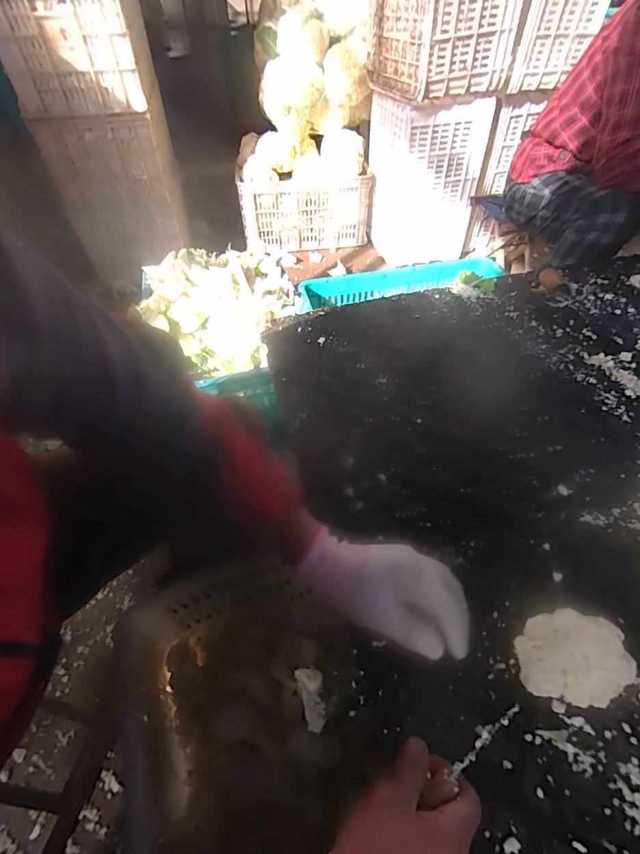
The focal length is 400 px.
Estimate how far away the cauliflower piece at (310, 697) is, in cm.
38.9
